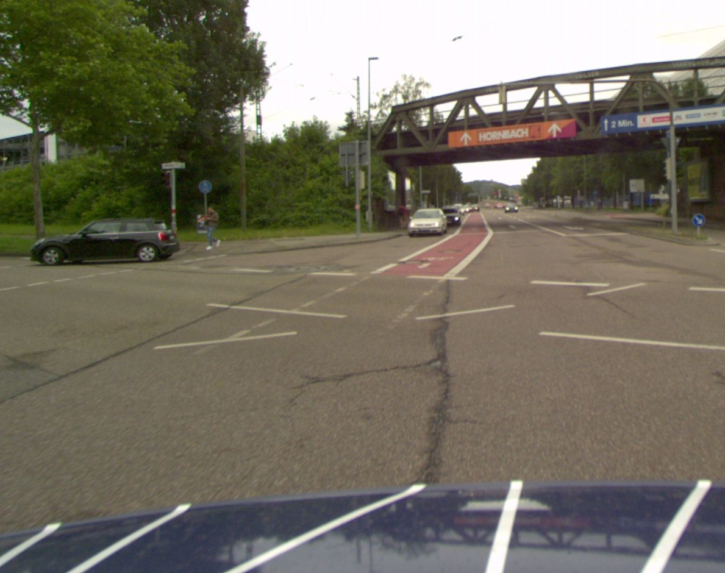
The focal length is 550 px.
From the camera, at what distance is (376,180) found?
36033 millimetres

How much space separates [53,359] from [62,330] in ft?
6.41

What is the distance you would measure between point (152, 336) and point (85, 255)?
12.3 m

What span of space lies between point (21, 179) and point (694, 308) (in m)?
74.4

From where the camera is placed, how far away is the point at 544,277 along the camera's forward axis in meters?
12.3

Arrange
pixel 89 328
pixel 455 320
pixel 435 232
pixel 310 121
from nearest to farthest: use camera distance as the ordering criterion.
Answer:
pixel 455 320, pixel 89 328, pixel 435 232, pixel 310 121

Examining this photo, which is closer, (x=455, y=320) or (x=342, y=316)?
(x=455, y=320)

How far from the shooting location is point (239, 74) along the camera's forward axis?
35002 millimetres

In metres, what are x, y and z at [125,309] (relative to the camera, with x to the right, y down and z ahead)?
(-3.86, 0.30, 11.36)

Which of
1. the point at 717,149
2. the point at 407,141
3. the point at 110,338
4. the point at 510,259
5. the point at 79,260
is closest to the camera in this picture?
the point at 110,338

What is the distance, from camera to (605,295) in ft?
30.4

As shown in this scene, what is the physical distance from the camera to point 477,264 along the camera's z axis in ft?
49.4

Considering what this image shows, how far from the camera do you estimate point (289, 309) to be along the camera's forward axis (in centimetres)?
1016

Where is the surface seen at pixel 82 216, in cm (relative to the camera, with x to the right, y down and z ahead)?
(-2101, -602, 5167)

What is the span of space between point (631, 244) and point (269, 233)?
18.2 meters

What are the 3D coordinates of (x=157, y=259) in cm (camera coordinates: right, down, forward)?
(-602, -100, 2001)

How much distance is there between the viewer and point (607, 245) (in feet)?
64.8

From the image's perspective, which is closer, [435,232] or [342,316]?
[342,316]

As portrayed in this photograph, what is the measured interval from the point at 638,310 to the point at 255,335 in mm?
5499

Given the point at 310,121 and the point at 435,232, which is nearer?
the point at 435,232

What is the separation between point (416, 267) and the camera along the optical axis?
15128 mm

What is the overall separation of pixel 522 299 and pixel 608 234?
19.3 meters

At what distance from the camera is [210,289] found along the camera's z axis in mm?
13550
